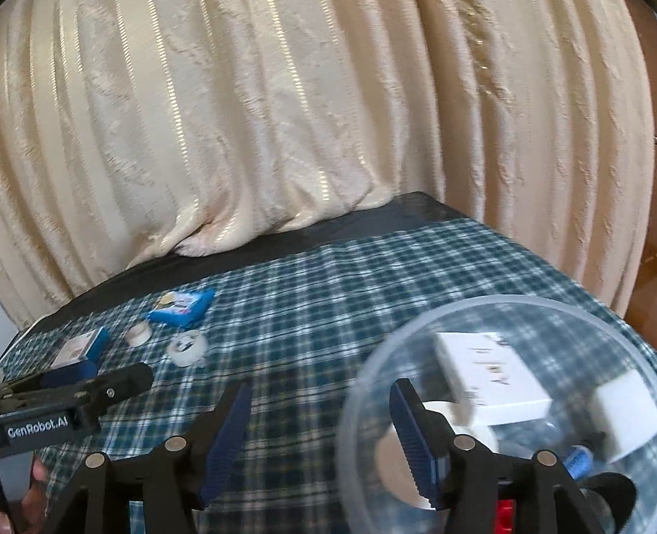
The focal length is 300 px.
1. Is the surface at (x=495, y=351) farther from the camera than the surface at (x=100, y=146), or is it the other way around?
surface at (x=100, y=146)
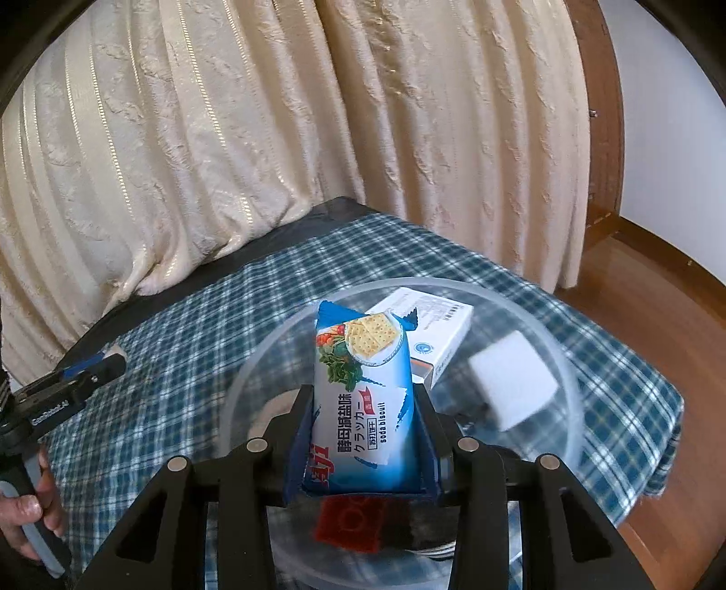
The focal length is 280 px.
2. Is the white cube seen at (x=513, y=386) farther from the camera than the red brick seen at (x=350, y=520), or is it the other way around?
white cube
